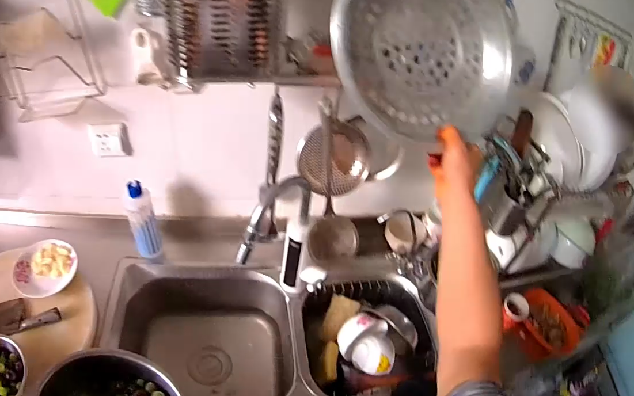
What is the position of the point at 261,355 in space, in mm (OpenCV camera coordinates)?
(-149, 476, 978)

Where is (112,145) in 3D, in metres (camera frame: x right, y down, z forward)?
(-0.446, -0.110, 0.678)

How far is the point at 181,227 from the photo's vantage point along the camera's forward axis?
88.0cm

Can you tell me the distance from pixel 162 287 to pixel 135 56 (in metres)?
0.56

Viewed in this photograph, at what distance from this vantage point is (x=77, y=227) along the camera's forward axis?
2.411 feet

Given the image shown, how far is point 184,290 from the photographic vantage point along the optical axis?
2.764 ft

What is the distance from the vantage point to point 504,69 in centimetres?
44.9

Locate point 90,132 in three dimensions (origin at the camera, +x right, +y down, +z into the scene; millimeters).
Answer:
(-483, -134, 638)

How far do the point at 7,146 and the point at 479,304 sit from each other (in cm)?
97.7

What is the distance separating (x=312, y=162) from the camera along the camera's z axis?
632 millimetres

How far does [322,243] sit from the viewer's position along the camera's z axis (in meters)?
0.68

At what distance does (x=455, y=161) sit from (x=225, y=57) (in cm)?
32.6

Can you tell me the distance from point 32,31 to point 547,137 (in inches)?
44.38

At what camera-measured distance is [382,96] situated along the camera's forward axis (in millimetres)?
456

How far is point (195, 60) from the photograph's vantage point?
0.43 m

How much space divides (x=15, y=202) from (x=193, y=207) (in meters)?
0.50

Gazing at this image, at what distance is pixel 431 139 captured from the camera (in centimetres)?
48.2

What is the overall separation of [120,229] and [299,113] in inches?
20.93
